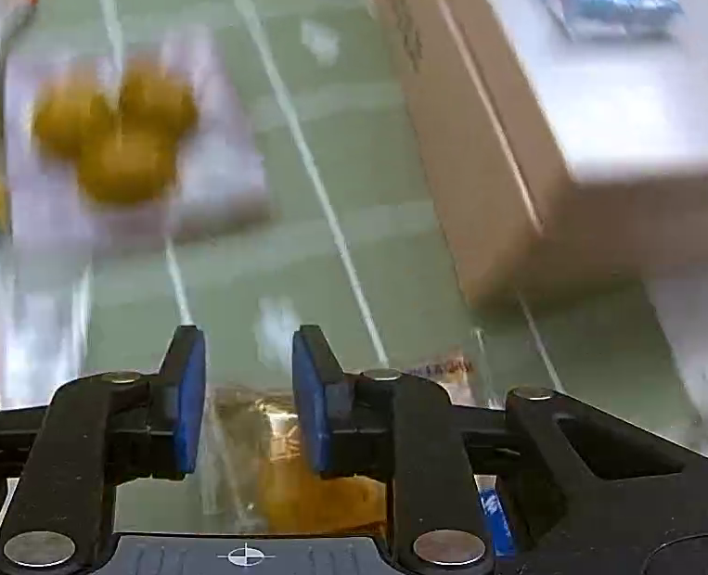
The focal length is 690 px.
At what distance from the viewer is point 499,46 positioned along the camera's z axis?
17.0 cm

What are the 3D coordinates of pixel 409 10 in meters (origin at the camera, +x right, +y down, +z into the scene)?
(0.021, -0.092, 0.220)

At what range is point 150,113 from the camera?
7.76 inches

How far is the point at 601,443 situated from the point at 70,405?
2.87 inches

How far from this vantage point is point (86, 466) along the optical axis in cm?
7.6

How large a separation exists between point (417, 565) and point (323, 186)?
160mm

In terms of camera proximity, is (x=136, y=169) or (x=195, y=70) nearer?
(x=136, y=169)

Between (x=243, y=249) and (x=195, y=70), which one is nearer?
(x=243, y=249)

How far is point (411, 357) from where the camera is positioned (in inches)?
7.74

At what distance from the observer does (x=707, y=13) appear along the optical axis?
0.302 metres

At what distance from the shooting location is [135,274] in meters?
0.188

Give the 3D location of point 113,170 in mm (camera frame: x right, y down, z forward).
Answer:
(-67, -32, 185)

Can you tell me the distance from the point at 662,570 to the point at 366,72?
20.5 cm

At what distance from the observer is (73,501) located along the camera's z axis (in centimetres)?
6.9

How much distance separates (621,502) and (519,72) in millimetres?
118

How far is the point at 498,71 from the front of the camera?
0.569 ft

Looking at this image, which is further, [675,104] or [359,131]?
[675,104]
